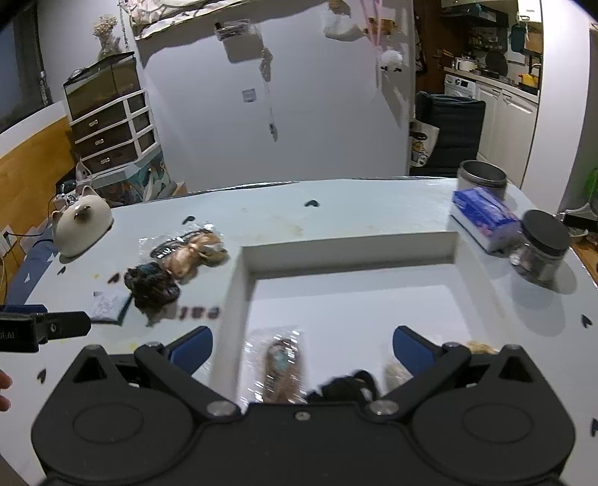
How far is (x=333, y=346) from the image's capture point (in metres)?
0.311

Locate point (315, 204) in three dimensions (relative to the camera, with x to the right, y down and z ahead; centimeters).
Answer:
(2.1, -10.9, 54.2)

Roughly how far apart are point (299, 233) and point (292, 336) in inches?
7.98

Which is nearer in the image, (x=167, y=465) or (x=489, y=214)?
(x=167, y=465)

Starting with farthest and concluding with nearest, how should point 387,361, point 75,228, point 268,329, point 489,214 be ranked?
point 75,228 > point 489,214 > point 268,329 > point 387,361

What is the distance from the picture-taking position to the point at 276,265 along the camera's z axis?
0.400 m

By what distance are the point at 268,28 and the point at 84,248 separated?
0.997 m

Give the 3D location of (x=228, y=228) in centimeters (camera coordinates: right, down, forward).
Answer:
(-14.4, -5.9, 51.0)

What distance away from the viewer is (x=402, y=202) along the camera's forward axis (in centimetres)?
52.1

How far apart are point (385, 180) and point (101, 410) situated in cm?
62.7

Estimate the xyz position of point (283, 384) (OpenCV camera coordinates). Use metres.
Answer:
(-0.022, 0.129, 0.268)

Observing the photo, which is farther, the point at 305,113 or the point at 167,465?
the point at 305,113

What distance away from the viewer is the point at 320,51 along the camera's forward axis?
865 millimetres

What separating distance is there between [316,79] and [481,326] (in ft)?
3.465

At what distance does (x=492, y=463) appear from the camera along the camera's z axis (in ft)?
0.105

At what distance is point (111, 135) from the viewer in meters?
0.864

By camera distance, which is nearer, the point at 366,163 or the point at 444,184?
the point at 444,184

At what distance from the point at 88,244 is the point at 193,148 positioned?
80.4cm

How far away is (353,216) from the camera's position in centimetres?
49.8

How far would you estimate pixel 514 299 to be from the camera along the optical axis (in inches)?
12.60

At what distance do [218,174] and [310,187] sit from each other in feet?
2.718

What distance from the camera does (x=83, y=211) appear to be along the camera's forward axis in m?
0.497

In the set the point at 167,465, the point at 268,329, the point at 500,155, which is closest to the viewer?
the point at 167,465
